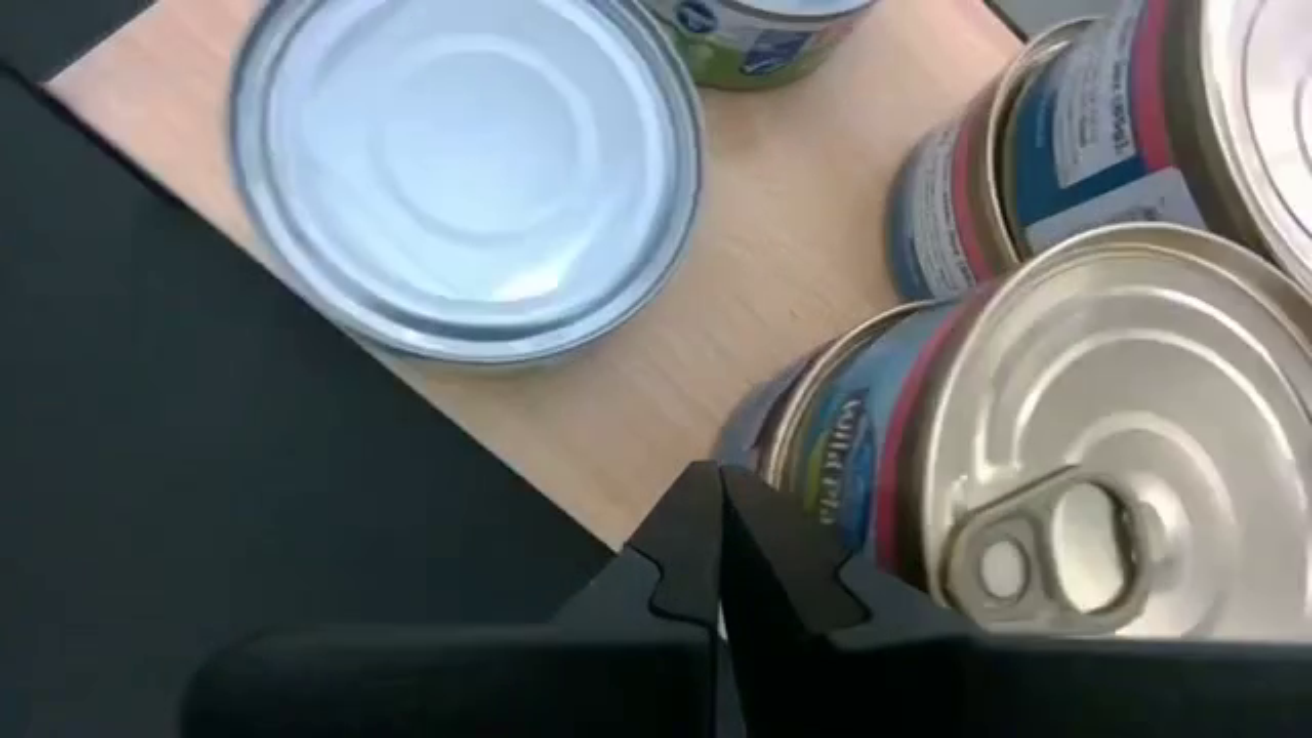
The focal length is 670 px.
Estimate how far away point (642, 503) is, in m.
0.15
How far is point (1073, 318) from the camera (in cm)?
8.9
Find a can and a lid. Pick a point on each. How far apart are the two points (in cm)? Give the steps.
Can: at (753, 44), depth ≈ 15.4 cm
Lid: at (466, 134), depth ≈ 12.4 cm
Offset in the image plane ≈ 6.6 cm
Depth offset = 15.4 - 12.4 = 3.0 cm
Total distance = √(offset in the image plane² + depth offset²) = √(6.6² + 3.0²) = 7.2 cm
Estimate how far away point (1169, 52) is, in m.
0.10
